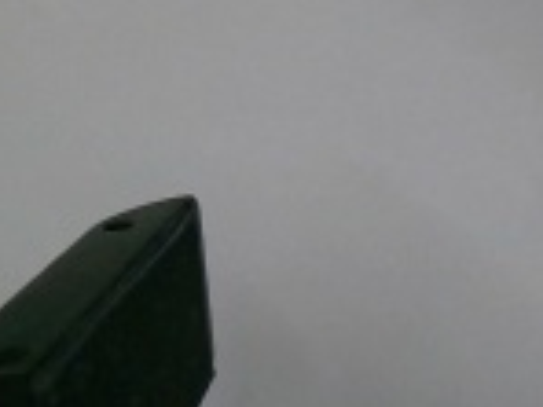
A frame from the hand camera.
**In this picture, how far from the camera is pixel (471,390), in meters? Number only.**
0.131

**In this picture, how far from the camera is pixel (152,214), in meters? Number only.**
0.094

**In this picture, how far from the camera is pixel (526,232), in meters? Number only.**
0.150

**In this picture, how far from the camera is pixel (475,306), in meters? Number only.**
0.140

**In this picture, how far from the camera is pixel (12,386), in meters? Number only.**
0.067

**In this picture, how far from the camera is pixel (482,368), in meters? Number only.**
0.133

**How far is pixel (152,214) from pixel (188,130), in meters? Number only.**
0.075

